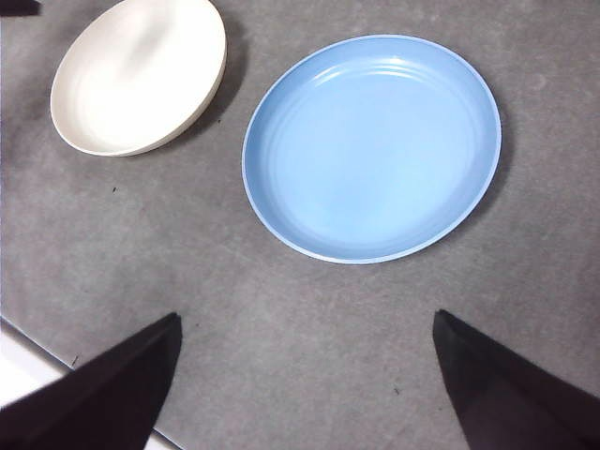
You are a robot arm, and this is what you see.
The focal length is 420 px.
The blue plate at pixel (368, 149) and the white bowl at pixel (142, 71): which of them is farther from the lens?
white bowl
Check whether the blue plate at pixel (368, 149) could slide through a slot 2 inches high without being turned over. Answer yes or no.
Yes.
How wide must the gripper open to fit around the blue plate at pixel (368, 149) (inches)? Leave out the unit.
7.8
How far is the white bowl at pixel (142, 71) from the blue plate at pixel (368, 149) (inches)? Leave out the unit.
10.4
